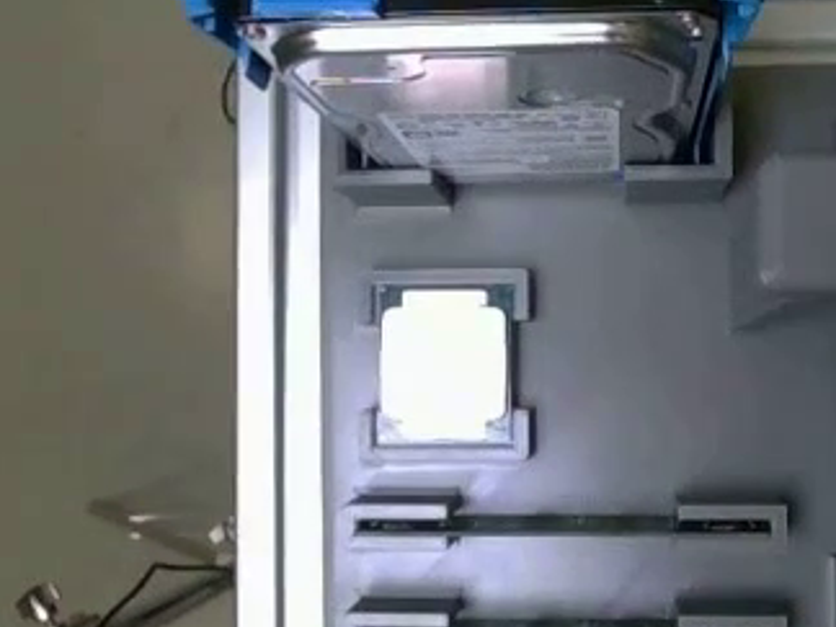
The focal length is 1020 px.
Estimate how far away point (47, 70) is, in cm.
127.5
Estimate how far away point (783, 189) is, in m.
0.210
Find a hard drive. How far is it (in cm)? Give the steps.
Location: (473, 55)
Edge pixels: (237, 51), (740, 42)
Span in pixels = sqrt((740 - 237)**2 + (51 - 42)**2) = 503 px
Real span ~ 11.1 cm
Depth = focal length * real span / span in pixels = 1020 * 11.1 / 503 = 22.5 cm
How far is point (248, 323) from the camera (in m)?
0.366
